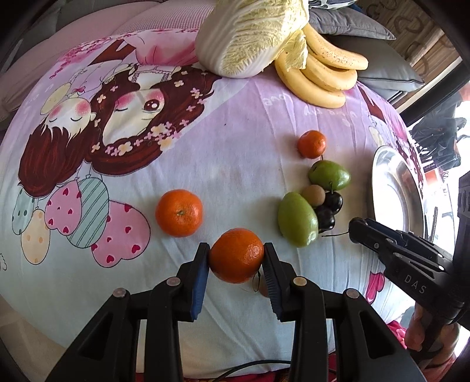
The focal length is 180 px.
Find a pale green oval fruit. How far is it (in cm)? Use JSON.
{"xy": [297, 220], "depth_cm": 15.1}
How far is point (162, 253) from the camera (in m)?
0.145
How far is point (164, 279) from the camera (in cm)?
13.9
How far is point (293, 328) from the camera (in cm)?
14.9
